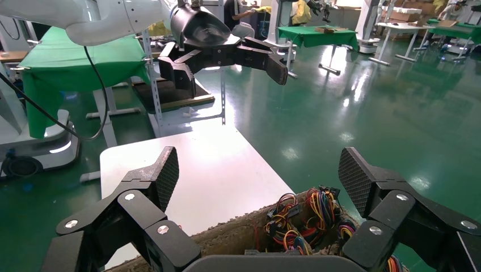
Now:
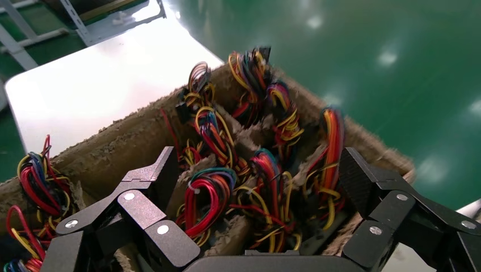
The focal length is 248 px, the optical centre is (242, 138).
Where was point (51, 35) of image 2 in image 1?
[127, 111]
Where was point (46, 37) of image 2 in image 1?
[122, 112]
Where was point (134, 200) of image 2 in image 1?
on the gripper
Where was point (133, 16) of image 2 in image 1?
[199, 112]
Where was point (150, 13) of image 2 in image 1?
[213, 112]
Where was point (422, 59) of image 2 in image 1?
[459, 191]
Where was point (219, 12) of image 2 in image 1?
[265, 115]
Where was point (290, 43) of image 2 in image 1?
[327, 153]
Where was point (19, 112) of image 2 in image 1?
[107, 179]
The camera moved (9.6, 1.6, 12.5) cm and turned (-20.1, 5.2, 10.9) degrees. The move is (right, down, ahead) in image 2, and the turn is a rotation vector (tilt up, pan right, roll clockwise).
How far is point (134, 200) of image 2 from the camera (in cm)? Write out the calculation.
Same point in image 1: it moves with the camera, so can't triangulate
Depth ≈ 9.5 cm
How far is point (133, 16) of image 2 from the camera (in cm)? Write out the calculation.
Same point in image 1: (199, 112)
Lens distortion: small
Without the rotation = (199, 112) rotated by (20.1, -5.2, -10.9) degrees = (156, 28)
Disparity in x = 156 − 133 = 23 px
Pixels from centre = 156 − 242 = -86 px
Depth = (focal length × move right − pixels from centre × move ahead) / disparity = (248 × 9.6 − (-86) × 12.5) / 23 = (2380.8 − (-1075)) / 23 = 3455.8 / 23 = 150.3 cm
